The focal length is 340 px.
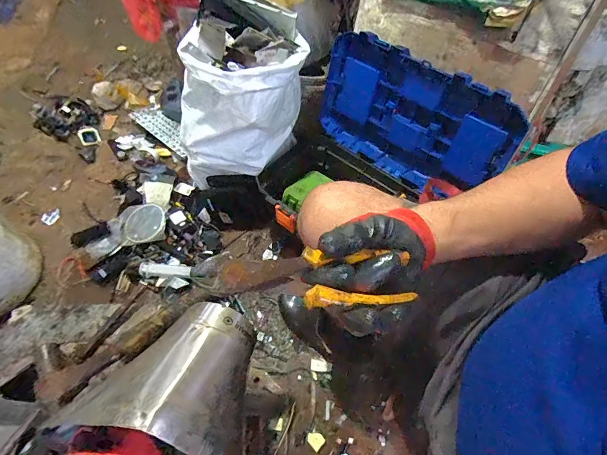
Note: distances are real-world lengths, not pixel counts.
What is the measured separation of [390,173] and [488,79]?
29.4 centimetres

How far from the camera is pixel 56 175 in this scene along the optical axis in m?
1.154

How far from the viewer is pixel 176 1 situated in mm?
935

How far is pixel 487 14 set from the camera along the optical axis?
60.8 centimetres

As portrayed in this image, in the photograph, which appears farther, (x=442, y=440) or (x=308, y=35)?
(x=308, y=35)

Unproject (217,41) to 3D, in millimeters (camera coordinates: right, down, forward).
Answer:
(-192, -427, 816)

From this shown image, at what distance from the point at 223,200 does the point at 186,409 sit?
0.694m

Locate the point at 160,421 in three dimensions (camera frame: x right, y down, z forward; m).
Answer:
(-0.112, 0.155, 0.290)

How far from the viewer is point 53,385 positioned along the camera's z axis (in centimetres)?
47.0

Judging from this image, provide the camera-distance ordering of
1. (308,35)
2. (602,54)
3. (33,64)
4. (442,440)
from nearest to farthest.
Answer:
(442,440), (602,54), (308,35), (33,64)

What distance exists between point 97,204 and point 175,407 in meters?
0.943

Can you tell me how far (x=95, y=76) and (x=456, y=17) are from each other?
53.18 inches

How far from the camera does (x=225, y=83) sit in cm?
67.4

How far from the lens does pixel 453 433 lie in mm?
353

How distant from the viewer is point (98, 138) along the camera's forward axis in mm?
1237

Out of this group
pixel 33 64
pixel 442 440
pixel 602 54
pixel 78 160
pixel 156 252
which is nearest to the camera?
pixel 442 440

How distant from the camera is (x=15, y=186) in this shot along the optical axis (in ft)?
3.727

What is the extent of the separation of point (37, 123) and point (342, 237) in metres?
1.372

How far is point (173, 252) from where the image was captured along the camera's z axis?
98.1cm

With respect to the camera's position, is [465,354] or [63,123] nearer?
[465,354]

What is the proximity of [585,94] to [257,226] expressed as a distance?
86.5 centimetres

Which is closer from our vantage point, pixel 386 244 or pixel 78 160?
pixel 386 244

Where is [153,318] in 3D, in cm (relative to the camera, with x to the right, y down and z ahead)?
(-19.5, 12.0, 48.0)
